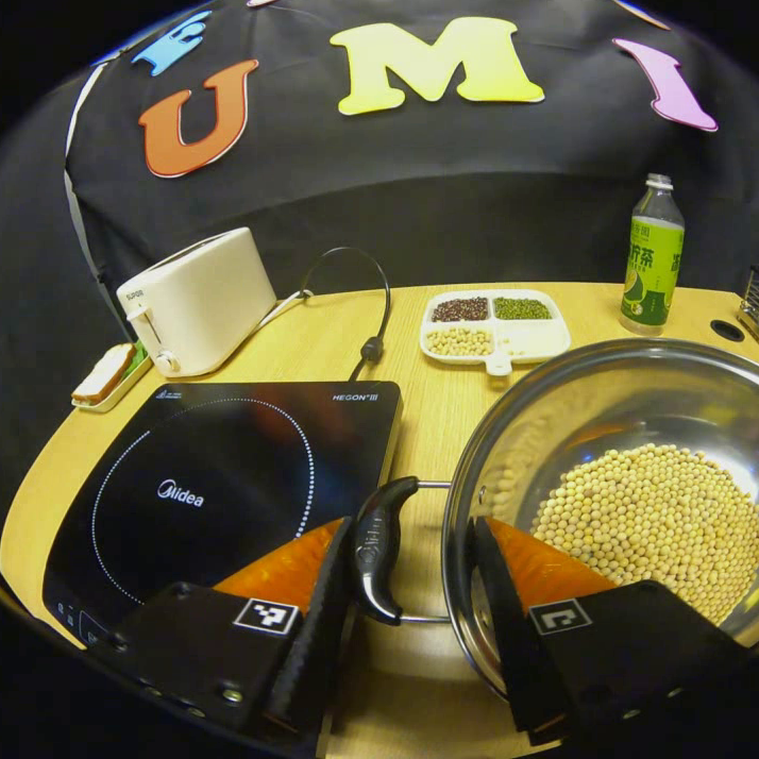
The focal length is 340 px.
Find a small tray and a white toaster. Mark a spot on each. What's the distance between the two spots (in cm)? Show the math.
Small tray: pixel (534, 340), depth ≈ 30.5 cm
White toaster: pixel (198, 300), depth ≈ 31.9 cm
Offset in the image plane ≈ 36.9 cm
Depth offset = 31.9 − 30.5 = 1.4 cm
Distance = √(offset in the image plane² + depth offset²) = √(36.9² + 1.4²) = 36.9 cm
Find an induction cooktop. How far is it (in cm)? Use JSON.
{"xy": [240, 462], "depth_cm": 18.2}
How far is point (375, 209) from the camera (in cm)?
48.3
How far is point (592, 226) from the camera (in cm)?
46.4
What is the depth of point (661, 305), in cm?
27.8
